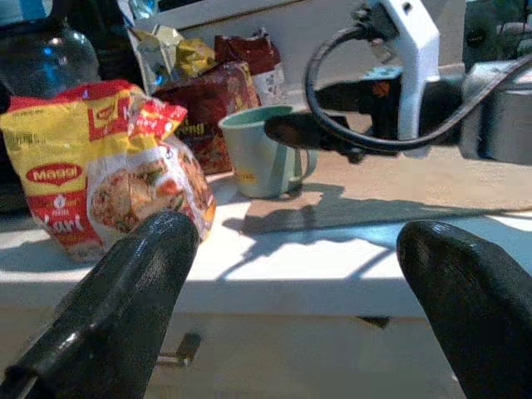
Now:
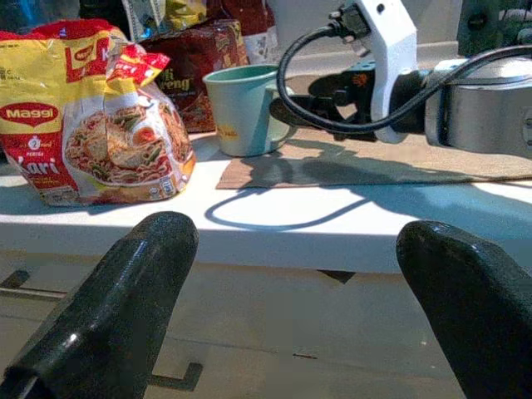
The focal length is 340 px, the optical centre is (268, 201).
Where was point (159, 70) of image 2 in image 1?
[177, 122]
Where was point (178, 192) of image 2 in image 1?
[201, 240]
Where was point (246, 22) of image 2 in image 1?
[254, 62]
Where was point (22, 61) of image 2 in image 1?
[48, 125]
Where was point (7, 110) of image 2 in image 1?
[34, 173]
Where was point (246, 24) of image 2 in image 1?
[254, 64]
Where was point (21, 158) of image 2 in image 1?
[47, 217]
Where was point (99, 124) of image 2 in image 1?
[122, 180]
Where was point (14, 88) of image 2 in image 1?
[40, 151]
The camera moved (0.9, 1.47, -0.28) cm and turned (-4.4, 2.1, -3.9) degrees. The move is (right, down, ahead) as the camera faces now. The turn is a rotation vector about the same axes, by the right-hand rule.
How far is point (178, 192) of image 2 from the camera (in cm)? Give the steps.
In image 1: (201, 240)
Lens distortion: small
With the camera's turn undone = (201, 240) rotated by (4.4, -2.1, 3.9) degrees = (187, 209)
Shift in y = 209 - 192 = 17 px
Pixels from centre = 209 - 201 = 8 px
Depth = (focal length * move down - pixels from centre * move ahead) / shift = (340 * 1.47 - 8 * (-0.28)) / 17 = (499.8 - (-2.24)) / 17 = 502.04 / 17 = 29.5 cm
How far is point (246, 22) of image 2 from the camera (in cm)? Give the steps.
In image 1: (254, 62)
Lens distortion: small
With the camera's turn undone = (254, 62) rotated by (4.4, -2.1, 3.9) degrees = (252, 29)
Shift in y = 29 - 22 = 7 px, too small to triangulate
Depth ≈ 54.3 cm
